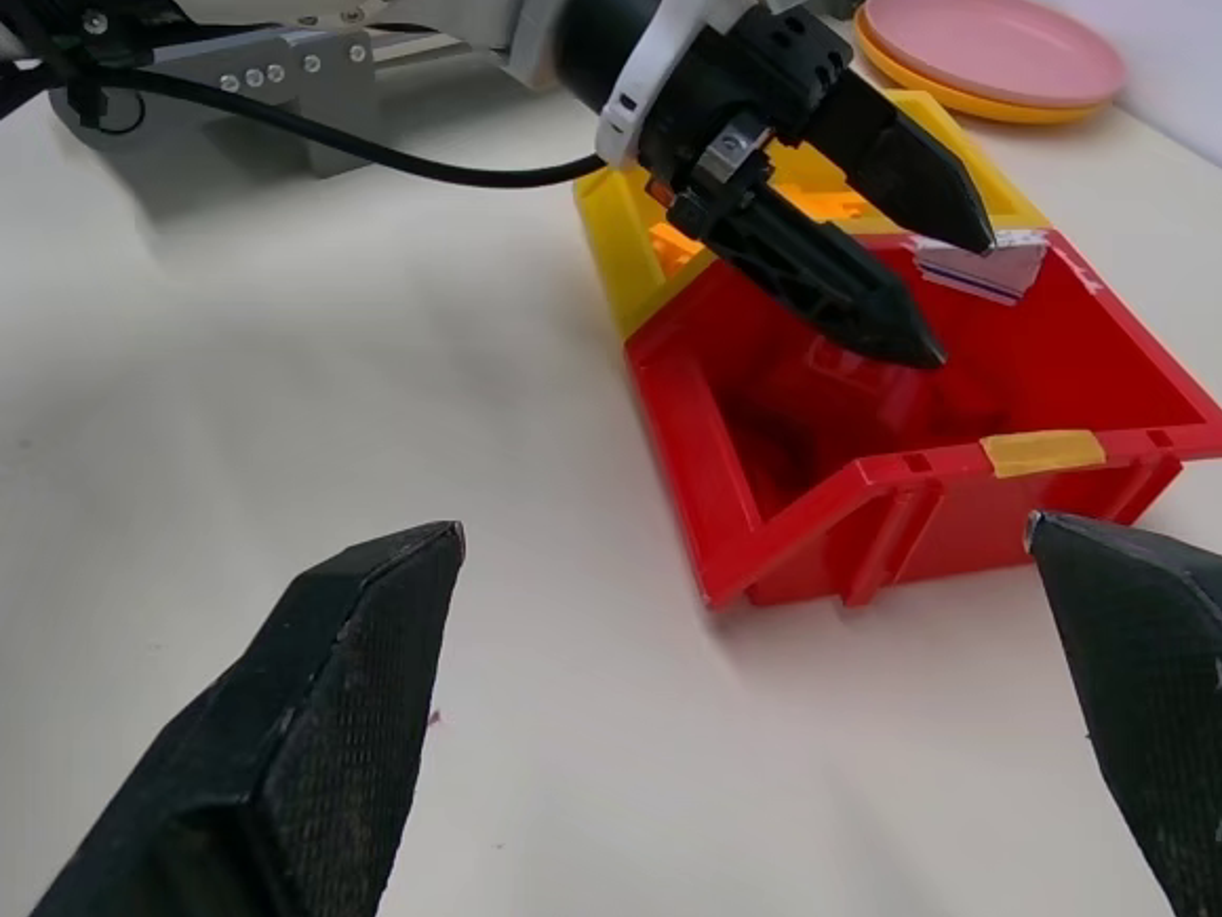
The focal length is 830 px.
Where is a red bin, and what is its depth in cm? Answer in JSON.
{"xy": [835, 511], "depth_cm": 22.3}
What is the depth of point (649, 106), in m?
0.218
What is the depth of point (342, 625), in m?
0.070
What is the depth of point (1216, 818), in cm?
6.8
